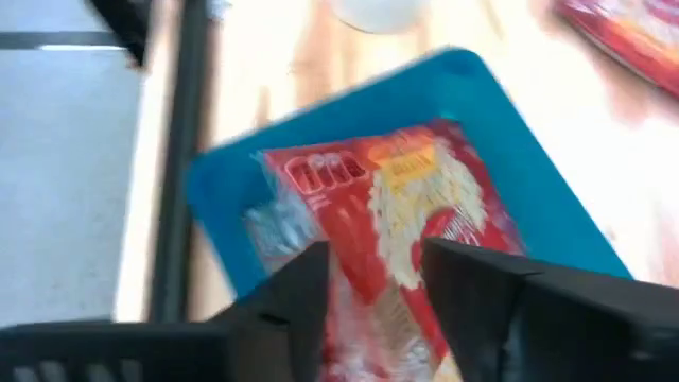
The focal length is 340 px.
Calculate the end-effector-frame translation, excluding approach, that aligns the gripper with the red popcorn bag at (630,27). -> 23.8 centimeters to the right, then 9.1 centimeters up.
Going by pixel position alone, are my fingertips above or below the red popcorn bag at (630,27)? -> Below.
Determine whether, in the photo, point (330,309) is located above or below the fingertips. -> Below.
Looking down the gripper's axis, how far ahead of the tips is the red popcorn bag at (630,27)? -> 23.0 centimeters.
